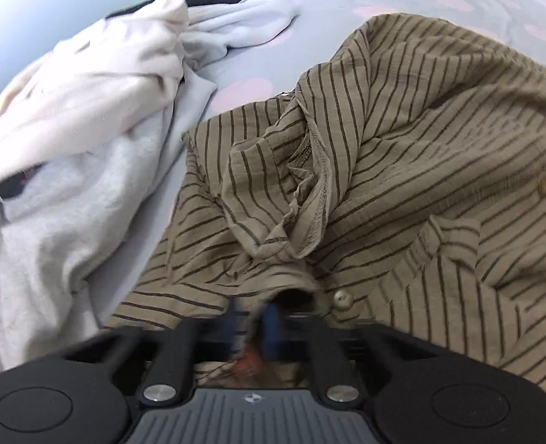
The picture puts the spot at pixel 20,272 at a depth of 17 cm.
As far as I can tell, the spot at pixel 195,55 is 38 cm from the camera.
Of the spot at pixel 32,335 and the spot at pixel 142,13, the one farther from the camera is the spot at pixel 142,13.
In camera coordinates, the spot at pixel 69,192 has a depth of 22 cm.
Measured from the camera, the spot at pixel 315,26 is 42 cm away.
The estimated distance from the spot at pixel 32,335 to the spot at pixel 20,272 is 5 cm.
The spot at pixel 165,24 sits 25 cm from the camera.
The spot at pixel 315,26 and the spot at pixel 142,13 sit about 29 cm from each other.
